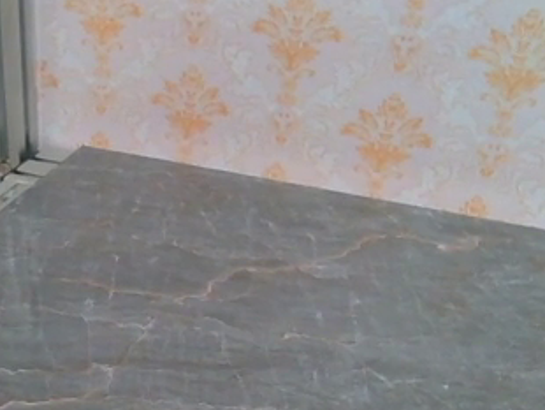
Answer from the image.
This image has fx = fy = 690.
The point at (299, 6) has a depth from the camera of 48.4 centimeters.
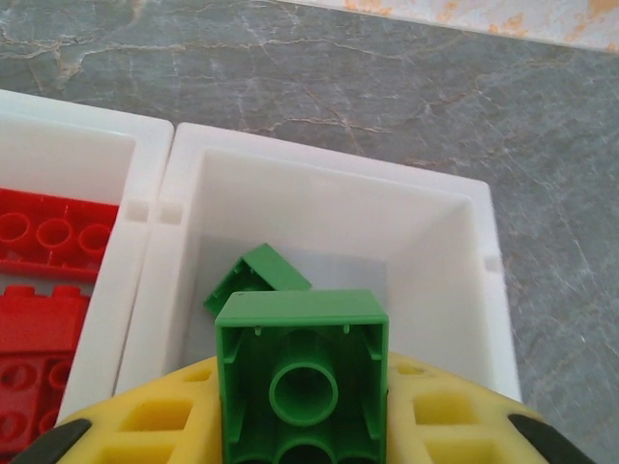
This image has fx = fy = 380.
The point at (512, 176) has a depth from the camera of 26.5 centimeters.
